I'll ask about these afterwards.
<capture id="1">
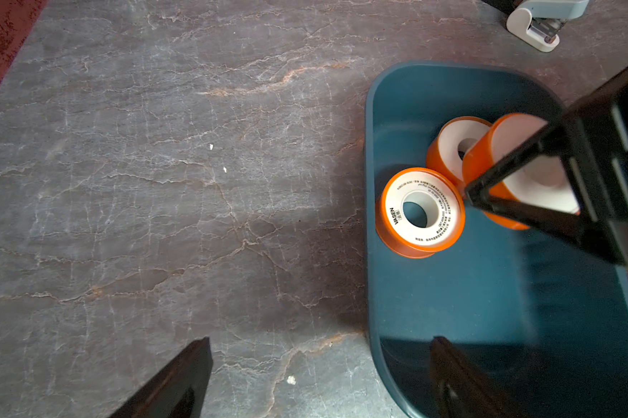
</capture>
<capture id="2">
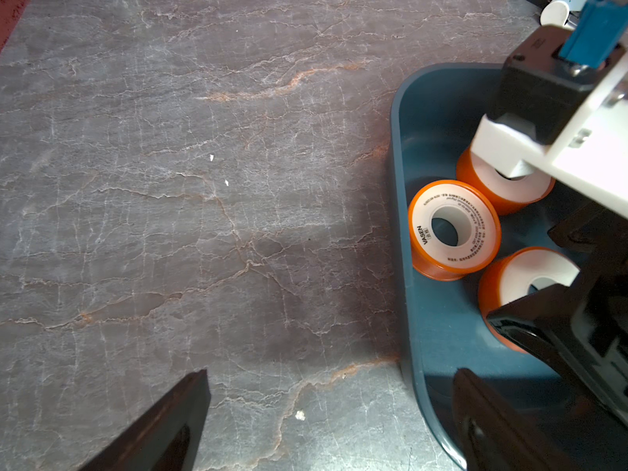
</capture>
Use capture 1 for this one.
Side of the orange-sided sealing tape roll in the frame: right.
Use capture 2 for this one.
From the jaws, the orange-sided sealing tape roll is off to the right as seen in the photo.
